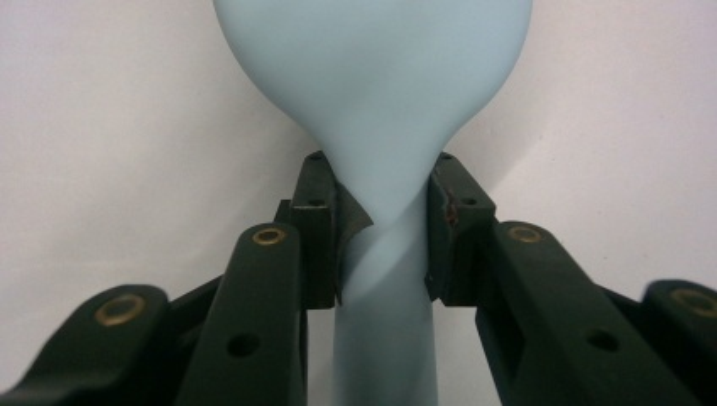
What's the range from the camera to the spot at x=232, y=210? No need to be exact. Don't use digits.

Thirteen centimetres

What's the range from the camera to the spot at x=430, y=303? No need to be exact. Don't use digits.

Ten centimetres

What's the range from the camera to the spot at x=479, y=301? No need to be exact. Don't use digits.

Eight centimetres

What's the range from the camera to the spot at x=185, y=207? No need to be exact. Don't use digits.

Thirteen centimetres

What's the range from the camera to the spot at x=342, y=136? No need to be exact. Don't use digits.

Nine centimetres

What's the range from the camera to the spot at x=499, y=76? No need to be exact. Don't use digits.

Nine centimetres

Measure how far the spot at x=499, y=76 and the spot at x=479, y=301 are from each other. No need to be exact. Don't use digits.

Five centimetres

Looking at this photo, what's the depth of the spot at x=707, y=207? No need to be exact. Don't use digits.

Thirteen centimetres

